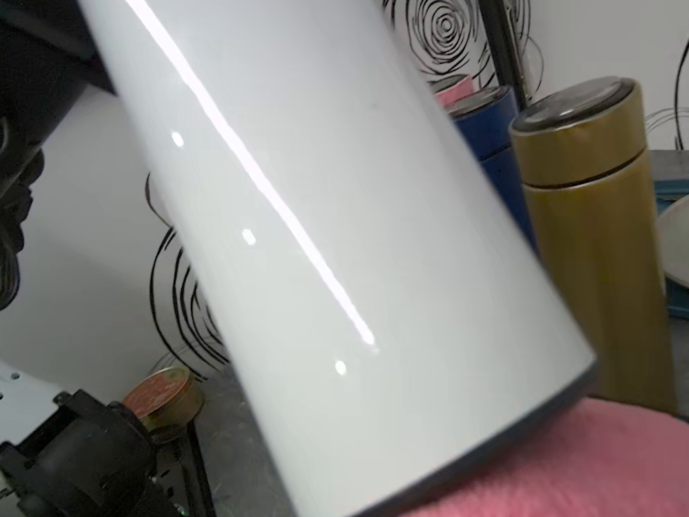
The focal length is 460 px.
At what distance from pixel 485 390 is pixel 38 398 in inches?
15.64

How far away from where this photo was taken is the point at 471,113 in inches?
12.11

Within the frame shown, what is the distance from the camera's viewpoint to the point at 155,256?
672mm

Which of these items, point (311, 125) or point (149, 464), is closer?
point (311, 125)

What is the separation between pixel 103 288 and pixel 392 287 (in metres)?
0.67

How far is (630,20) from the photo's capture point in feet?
2.10

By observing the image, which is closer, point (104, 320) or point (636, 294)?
point (636, 294)

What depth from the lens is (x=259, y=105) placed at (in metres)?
0.08

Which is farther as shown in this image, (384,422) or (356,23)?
(356,23)

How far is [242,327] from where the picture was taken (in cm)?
7.7

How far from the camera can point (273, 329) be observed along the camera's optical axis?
7.2cm

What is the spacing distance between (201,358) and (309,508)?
692mm

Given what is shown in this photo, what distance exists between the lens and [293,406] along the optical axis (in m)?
0.07

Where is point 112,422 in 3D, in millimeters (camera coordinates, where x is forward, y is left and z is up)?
(360, 174, -117)

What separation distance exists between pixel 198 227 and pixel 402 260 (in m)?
0.04

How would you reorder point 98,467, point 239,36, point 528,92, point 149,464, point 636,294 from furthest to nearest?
point 528,92 > point 149,464 > point 98,467 > point 636,294 > point 239,36

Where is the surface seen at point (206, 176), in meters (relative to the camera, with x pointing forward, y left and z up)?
(0.082, 0.023, 0.012)

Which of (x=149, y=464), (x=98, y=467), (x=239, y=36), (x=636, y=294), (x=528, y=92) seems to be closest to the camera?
(x=239, y=36)

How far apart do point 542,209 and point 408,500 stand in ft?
0.71

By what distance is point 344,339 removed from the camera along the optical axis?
0.07 meters

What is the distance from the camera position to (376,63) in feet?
0.28

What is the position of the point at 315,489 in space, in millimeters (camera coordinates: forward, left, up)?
(65, 4, -31)

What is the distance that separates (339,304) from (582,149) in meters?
0.20
